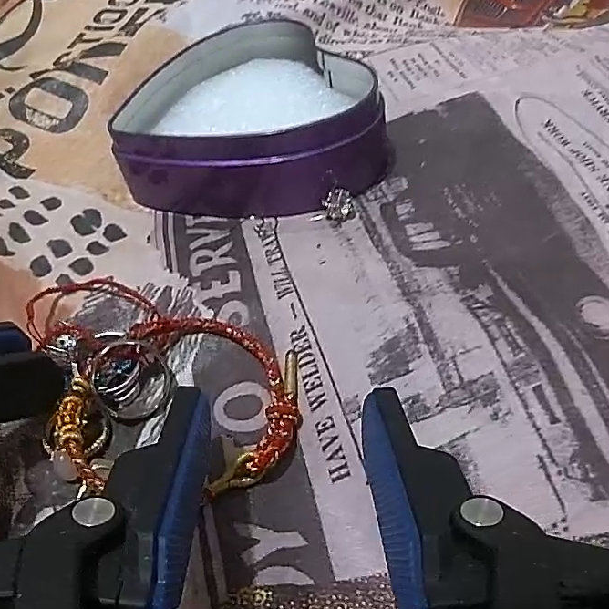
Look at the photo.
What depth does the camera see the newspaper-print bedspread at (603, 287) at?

148 mm.

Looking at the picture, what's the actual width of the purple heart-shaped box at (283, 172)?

98 mm.

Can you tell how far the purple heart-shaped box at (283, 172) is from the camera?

186 mm.

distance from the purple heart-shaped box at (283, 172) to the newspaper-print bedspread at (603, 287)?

109 mm.

